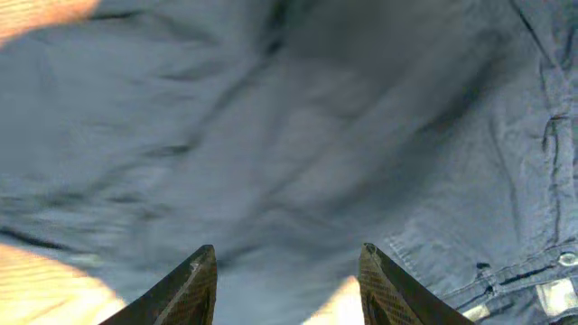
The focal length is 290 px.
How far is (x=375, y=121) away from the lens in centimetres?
31.4

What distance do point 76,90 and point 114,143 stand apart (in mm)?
74

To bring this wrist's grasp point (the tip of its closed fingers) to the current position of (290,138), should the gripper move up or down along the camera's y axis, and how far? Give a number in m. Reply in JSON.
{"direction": "up", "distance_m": 0.060}

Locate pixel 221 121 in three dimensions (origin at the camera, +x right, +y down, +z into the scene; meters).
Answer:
(-0.072, -0.045, 0.329)

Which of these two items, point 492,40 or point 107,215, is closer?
point 492,40

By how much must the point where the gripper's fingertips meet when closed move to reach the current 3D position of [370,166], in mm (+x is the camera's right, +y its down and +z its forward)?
(90, -29, 219)

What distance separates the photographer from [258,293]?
1.104 feet

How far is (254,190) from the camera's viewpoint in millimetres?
332

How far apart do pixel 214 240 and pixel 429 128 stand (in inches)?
10.40

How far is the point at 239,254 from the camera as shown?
0.34 metres

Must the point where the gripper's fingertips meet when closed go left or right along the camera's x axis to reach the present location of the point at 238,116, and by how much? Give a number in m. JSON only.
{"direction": "left", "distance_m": 0.053}

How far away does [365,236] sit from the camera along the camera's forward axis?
0.32 metres

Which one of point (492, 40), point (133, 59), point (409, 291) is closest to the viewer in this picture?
point (409, 291)

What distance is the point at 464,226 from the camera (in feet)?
0.99

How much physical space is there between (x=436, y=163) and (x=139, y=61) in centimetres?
34.1

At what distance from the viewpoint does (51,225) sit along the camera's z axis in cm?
33.6

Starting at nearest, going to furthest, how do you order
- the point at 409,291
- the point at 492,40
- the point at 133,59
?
the point at 409,291, the point at 492,40, the point at 133,59

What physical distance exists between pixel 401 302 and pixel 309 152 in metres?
0.27

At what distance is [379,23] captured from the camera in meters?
0.31

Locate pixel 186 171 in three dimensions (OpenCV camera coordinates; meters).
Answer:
(-0.113, 0.012, 0.332)

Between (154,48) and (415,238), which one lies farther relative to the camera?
(154,48)

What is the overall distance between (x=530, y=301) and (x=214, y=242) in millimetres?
352

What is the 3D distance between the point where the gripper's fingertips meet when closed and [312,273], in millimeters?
259

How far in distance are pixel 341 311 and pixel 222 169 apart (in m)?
0.21

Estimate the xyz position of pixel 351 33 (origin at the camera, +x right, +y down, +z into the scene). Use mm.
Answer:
(70, -136, 312)

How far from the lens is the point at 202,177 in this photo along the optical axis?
0.33 meters
